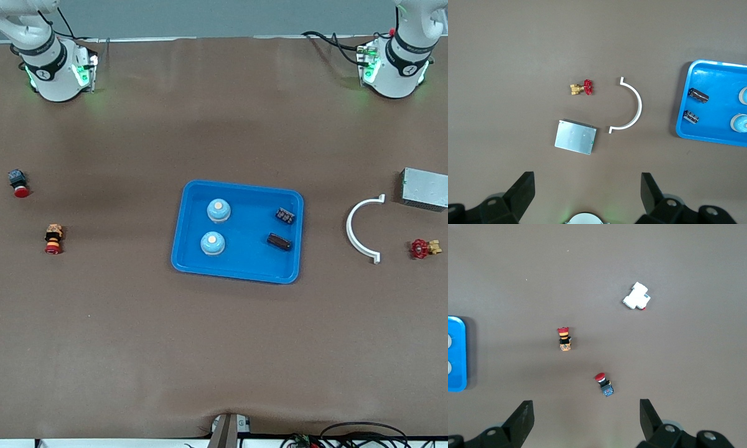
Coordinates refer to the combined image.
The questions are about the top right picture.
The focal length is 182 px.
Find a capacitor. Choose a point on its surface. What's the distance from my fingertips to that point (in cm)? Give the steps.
Where the fingertips would meet: at (587, 182), depth ≈ 16.4 cm
Capacitor: at (698, 94), depth ≈ 59.0 cm
Forward = object depth - fingertip depth = 59.0 - 16.4 = 42.6 cm
Right of the fingertips ≈ 33.7 cm
Down from the fingertips ≈ -12.6 cm
Total distance = √(forward² + right² + down²) = √(42.6² + 33.7² + (-12.6)²) = 55.8 cm
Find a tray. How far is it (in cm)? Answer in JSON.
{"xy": [714, 120], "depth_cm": 63.1}
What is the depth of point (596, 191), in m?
0.699
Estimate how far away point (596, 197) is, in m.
0.703
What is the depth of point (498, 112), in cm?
66.0
